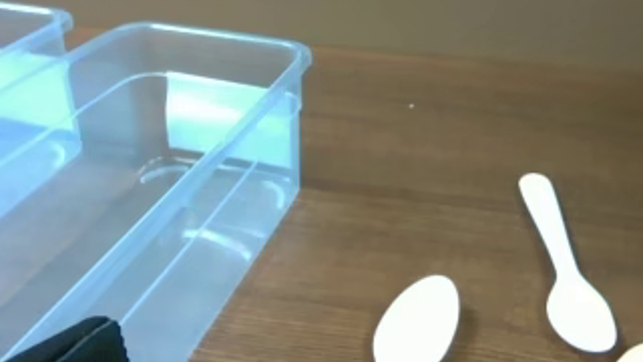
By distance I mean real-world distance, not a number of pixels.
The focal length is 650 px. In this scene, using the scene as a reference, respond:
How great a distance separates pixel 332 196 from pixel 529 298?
14.8cm

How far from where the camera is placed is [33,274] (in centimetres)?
39.3

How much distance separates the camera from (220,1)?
2.103 feet

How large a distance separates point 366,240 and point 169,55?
17.2 centimetres

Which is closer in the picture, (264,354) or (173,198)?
(173,198)

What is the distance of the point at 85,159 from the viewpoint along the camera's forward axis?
465mm

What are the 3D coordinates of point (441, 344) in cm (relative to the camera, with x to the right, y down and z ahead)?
(5.9, 8.0, 32.2)

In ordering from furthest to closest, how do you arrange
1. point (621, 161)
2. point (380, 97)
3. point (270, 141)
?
point (380, 97) → point (621, 161) → point (270, 141)

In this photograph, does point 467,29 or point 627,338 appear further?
point 467,29

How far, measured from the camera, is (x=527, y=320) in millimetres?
340

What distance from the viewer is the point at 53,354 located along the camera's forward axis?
0.09m

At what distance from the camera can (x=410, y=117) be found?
519mm

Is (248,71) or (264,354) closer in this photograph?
(264,354)

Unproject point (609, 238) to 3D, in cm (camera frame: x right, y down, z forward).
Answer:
(18.0, 3.7, 38.8)

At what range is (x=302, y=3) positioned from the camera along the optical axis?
620 millimetres

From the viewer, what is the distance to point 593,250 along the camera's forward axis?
0.38 m

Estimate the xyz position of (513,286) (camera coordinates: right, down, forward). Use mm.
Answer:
(108, 60, 362)

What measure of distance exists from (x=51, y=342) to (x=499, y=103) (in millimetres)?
486

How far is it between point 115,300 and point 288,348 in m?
0.11

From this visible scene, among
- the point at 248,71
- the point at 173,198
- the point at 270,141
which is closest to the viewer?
the point at 173,198

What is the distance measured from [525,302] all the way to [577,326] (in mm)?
33

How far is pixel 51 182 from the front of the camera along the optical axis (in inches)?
18.26

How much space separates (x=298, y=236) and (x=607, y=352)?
18.8 centimetres
